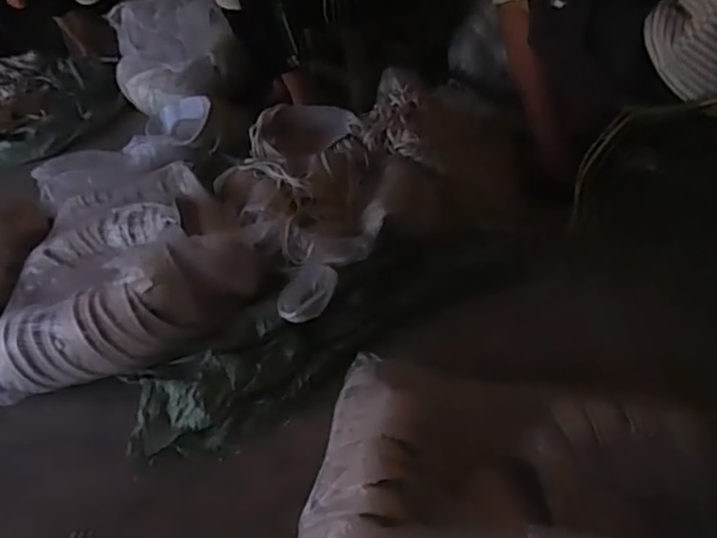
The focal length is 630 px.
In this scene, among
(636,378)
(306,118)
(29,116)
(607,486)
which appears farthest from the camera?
(29,116)

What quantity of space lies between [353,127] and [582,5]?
529mm

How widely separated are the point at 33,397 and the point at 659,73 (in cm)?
123.2

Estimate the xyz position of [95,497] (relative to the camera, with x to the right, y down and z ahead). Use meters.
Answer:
(-0.400, 0.348, 0.980)

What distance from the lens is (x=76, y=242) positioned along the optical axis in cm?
124.7

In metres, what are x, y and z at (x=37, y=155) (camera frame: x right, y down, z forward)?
(-0.942, -0.333, 1.900)

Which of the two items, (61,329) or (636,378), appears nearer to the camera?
(61,329)

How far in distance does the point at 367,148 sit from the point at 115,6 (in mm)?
1237

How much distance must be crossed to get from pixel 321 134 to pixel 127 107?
919 mm

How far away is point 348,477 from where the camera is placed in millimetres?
756

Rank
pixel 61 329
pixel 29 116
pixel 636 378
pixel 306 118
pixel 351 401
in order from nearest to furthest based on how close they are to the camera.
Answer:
pixel 351 401
pixel 61 329
pixel 636 378
pixel 306 118
pixel 29 116

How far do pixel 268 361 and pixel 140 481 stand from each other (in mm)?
272

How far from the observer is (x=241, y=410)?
1.062 meters

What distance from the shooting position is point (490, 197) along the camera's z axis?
1.370 metres

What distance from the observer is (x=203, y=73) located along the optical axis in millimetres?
1964

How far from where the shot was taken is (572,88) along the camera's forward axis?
127.9 cm

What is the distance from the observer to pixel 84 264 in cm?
121.0

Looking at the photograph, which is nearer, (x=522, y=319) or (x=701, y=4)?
(x=701, y=4)

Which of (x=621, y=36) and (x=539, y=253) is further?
(x=539, y=253)

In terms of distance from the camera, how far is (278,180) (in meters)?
1.274

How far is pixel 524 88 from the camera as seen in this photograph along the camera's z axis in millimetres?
1397

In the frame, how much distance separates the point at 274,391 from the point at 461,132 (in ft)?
3.091

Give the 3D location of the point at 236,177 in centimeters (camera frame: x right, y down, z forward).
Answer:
(-26.5, -19.9, 139.3)
